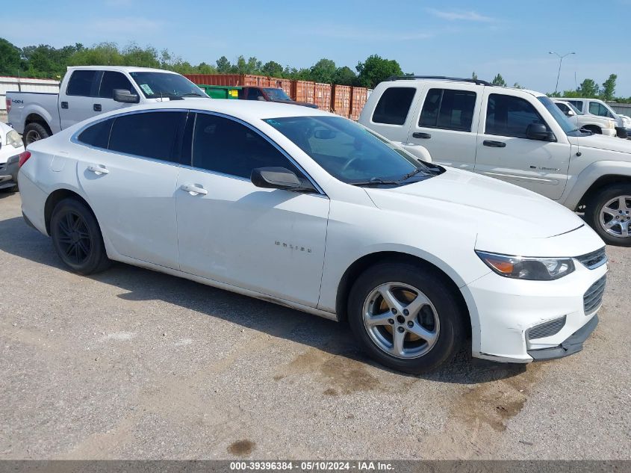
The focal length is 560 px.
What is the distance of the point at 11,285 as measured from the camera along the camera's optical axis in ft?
16.1

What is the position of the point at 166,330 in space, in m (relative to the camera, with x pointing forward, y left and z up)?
(4.14, 1.10, -0.70)

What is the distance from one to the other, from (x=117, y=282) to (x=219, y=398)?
7.26 ft

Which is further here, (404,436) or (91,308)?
(91,308)

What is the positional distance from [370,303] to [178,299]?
1.86m

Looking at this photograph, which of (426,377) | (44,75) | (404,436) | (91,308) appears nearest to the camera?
(404,436)

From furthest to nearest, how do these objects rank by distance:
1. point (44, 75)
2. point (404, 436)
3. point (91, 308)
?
point (44, 75) → point (91, 308) → point (404, 436)

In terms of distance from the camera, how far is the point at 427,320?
3.51m

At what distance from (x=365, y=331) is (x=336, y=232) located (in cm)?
67

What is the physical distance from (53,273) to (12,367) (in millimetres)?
1820

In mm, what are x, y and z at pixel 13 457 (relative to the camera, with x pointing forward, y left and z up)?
(2730, 1471, -1077)

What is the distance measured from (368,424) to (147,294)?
8.22ft

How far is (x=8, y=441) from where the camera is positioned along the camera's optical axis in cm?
284

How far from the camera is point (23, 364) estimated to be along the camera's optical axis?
11.8 feet

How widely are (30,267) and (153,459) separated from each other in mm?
3347

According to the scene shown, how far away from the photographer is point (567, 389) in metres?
3.51

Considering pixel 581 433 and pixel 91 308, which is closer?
pixel 581 433

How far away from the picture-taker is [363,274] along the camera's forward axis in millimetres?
3611

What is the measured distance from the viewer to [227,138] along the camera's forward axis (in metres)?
4.29

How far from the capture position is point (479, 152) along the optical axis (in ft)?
24.8

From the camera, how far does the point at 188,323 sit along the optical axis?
427cm

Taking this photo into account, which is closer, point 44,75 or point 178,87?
point 178,87

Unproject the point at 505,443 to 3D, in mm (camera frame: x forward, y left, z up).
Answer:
(2947, -998, -1088)
